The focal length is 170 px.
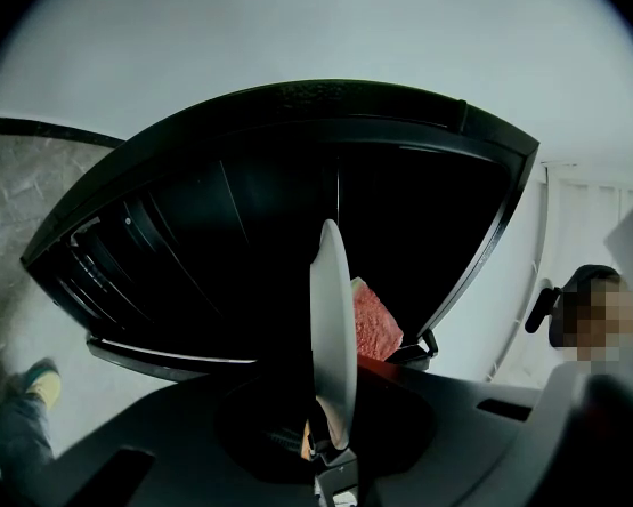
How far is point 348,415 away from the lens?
0.06 metres

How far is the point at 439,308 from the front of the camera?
0.671 feet

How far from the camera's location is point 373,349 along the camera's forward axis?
0.11 meters

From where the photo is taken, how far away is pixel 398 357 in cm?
23.9

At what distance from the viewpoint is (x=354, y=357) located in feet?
0.21

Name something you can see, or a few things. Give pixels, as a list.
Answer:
- dark fridge (214, 223)
- plate (331, 313)
- watermelon (375, 321)
